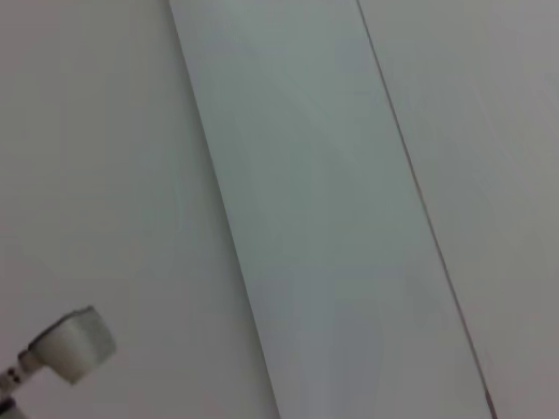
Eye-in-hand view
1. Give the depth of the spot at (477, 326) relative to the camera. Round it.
~59 cm
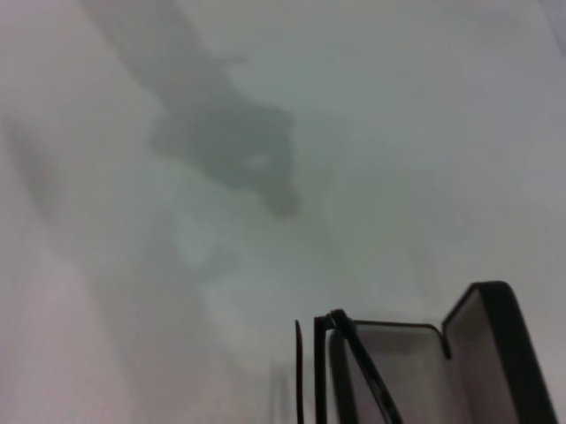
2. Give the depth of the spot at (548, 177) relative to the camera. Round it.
~45 cm
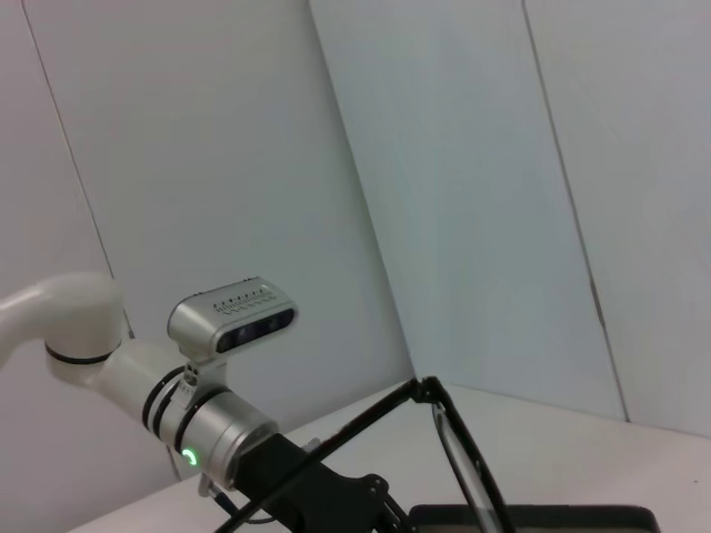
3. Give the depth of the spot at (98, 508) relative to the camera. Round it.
~84 cm
